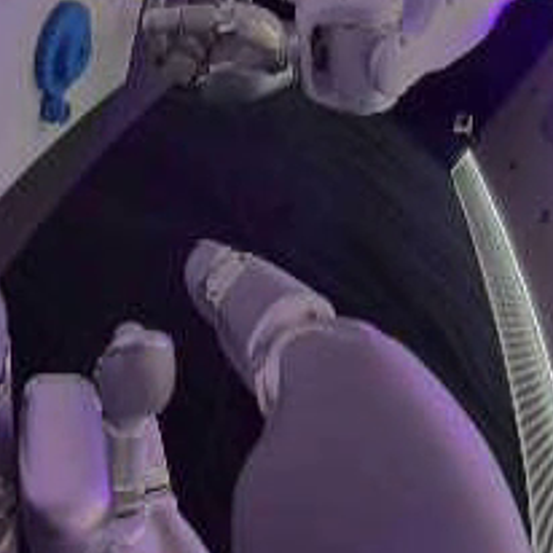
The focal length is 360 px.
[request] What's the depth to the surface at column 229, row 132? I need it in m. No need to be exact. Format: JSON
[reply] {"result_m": 1.5}
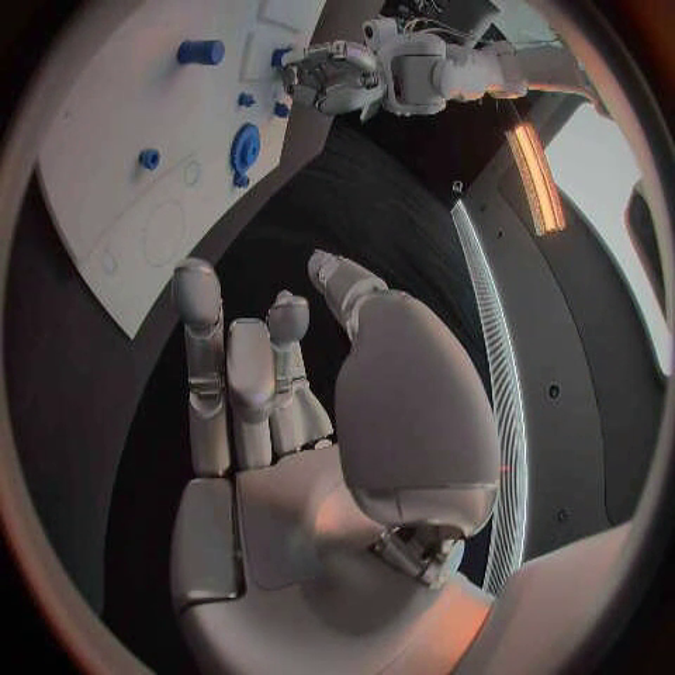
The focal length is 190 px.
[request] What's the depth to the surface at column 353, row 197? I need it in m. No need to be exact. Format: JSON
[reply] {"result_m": 1.3}
